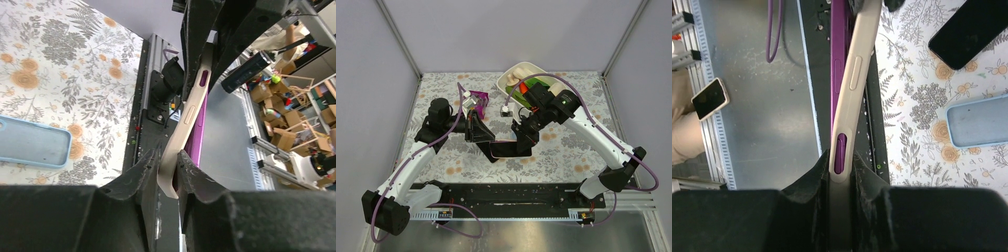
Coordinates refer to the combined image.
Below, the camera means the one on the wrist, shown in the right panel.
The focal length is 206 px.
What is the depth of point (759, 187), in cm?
60.2
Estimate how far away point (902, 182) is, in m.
0.416
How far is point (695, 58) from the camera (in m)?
0.608
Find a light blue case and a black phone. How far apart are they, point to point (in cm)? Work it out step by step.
Light blue case: at (979, 123), depth ≈ 33.8 cm
Black phone: at (971, 31), depth ≈ 32.0 cm
Offset in the image plane ≈ 14.7 cm
Depth offset = 33.8 − 32.0 = 1.8 cm
Total distance = √(offset in the image plane² + depth offset²) = √(14.7² + 1.8²) = 14.8 cm
